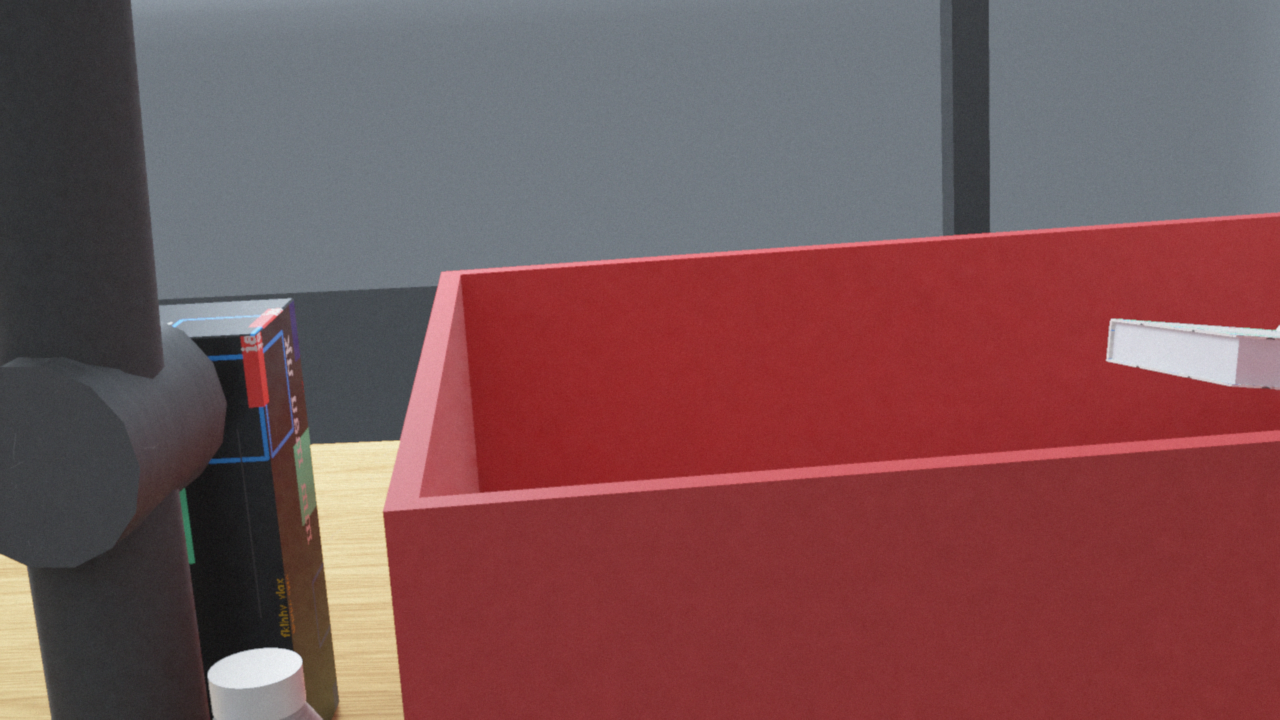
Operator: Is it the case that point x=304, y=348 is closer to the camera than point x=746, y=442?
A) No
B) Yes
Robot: A
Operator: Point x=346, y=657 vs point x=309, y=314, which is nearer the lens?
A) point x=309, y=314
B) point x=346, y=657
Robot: B
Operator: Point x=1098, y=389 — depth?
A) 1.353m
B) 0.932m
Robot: B
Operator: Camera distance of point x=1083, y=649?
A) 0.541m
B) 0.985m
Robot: A
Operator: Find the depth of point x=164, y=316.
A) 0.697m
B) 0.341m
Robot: A
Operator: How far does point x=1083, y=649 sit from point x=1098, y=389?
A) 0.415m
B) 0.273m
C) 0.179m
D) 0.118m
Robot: A
